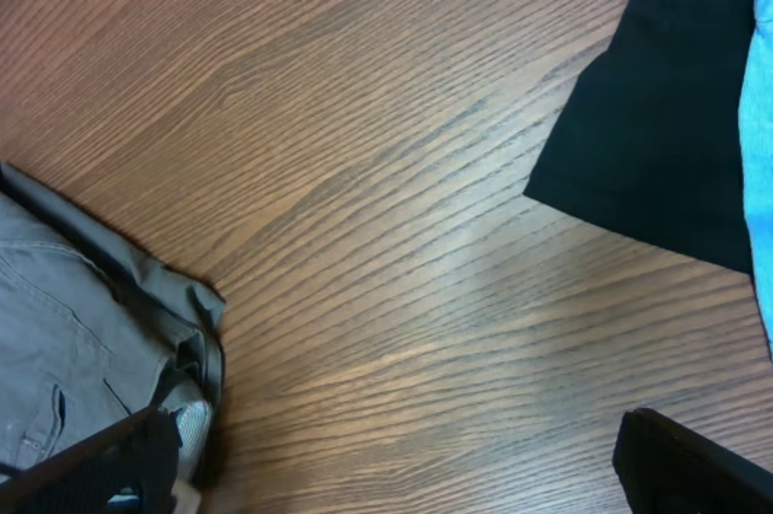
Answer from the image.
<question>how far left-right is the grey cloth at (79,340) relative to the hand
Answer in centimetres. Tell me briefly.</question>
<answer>For the grey cloth: 25.4 cm to the left.</answer>
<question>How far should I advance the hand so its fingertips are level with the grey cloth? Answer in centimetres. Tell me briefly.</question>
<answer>About 23.7 cm.</answer>
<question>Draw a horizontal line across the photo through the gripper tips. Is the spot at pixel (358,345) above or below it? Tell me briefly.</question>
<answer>In the photo, the spot at pixel (358,345) is above the gripper tips.</answer>
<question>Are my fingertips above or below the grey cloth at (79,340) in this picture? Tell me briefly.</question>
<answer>In the picture, the fingertips are below the grey cloth at (79,340).</answer>
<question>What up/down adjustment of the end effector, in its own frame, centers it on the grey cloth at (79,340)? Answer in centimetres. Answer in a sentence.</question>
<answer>It's 14.1 cm down in the gripper's frame.</answer>
